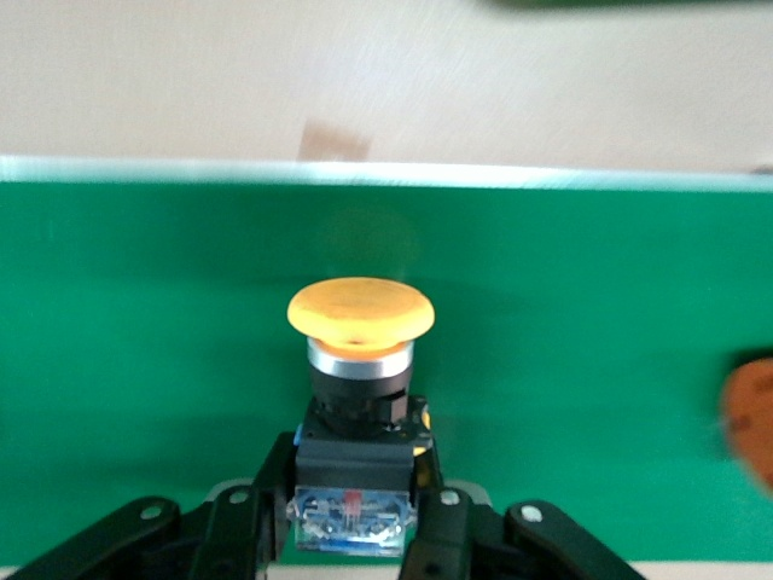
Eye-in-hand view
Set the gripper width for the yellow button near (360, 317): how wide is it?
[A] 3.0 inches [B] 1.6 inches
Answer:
[B] 1.6 inches
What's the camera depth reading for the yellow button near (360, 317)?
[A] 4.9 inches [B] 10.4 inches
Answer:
[A] 4.9 inches
